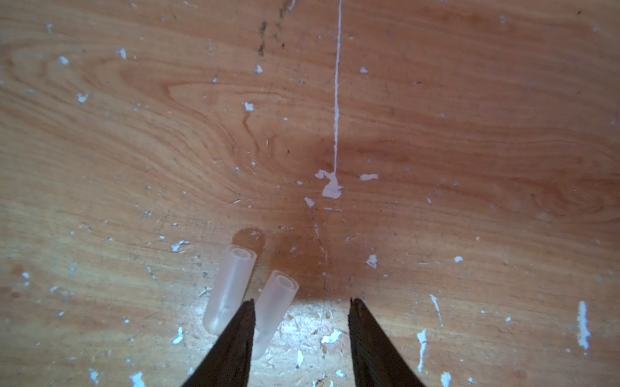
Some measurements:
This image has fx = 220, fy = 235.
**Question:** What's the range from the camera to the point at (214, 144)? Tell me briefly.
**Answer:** 0.111 meters or so.

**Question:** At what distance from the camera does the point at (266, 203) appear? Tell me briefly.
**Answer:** It's 0.114 meters away.

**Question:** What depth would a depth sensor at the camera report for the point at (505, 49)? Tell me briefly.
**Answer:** The point at (505, 49) sits about 0.121 meters away.

